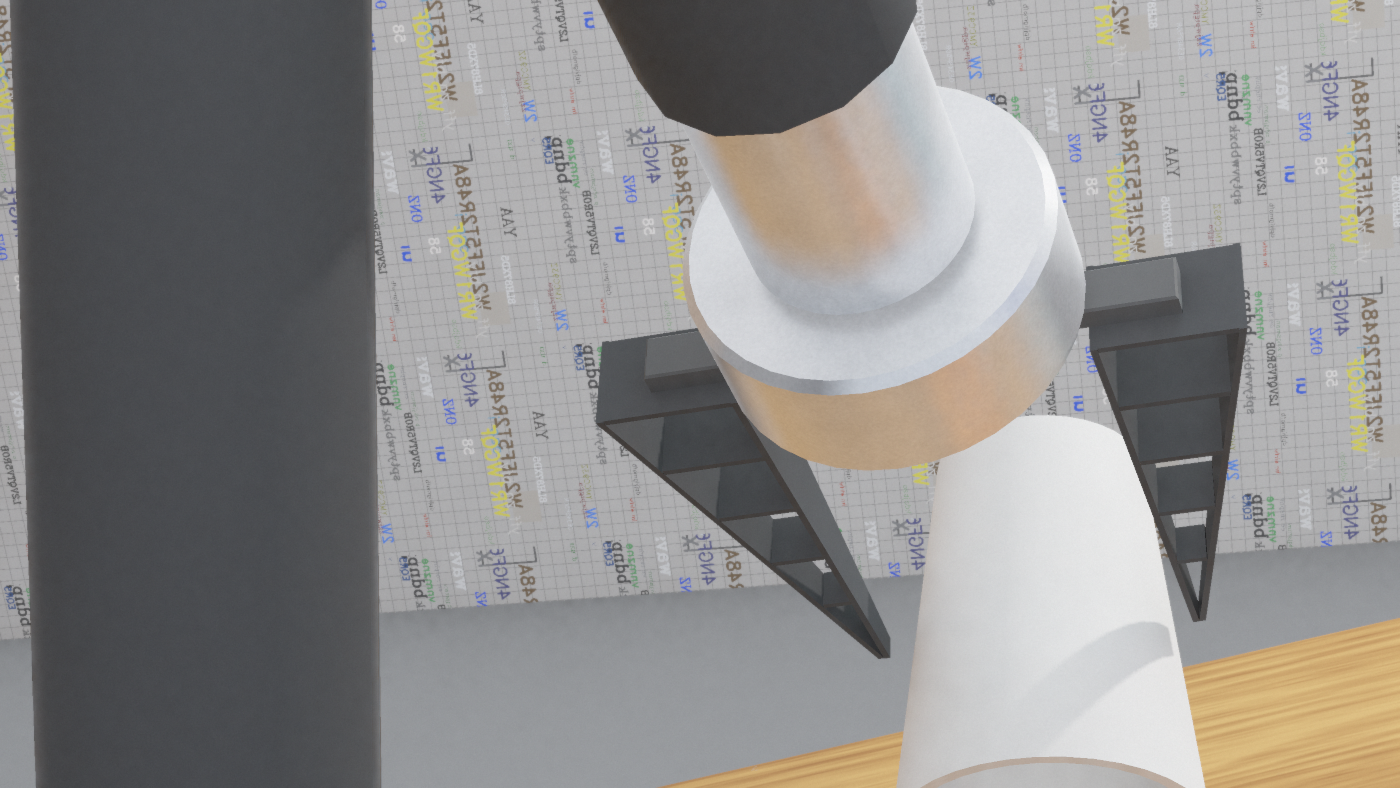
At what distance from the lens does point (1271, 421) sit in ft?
10.811

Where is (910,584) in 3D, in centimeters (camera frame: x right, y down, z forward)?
(26.0, 23.5, 339.3)

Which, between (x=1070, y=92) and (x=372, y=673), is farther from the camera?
(x=1070, y=92)

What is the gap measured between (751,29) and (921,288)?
0.087m

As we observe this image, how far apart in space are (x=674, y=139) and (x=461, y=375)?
40.6 centimetres

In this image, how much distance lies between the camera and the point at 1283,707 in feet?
3.367

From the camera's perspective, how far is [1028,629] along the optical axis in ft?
2.070

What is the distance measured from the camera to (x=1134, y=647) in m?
0.633

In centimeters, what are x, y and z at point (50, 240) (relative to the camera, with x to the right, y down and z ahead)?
(-9.4, -2.2, 39.6)

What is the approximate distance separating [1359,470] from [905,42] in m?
2.924

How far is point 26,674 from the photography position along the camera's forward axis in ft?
11.400

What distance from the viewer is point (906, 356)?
51.5cm

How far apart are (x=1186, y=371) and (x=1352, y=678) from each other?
1.670 feet

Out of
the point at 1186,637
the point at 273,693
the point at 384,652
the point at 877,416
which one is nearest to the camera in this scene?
the point at 273,693

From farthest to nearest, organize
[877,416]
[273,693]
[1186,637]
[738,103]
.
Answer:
[1186,637], [877,416], [738,103], [273,693]

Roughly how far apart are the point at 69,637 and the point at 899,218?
0.177 meters

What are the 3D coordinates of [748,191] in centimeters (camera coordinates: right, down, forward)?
(0.9, -3.7, 49.7)

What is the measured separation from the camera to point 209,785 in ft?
1.321

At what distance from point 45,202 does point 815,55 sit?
134 mm

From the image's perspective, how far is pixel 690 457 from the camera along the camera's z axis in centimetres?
59.4

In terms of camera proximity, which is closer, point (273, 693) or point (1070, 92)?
point (273, 693)

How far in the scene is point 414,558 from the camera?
3481 millimetres
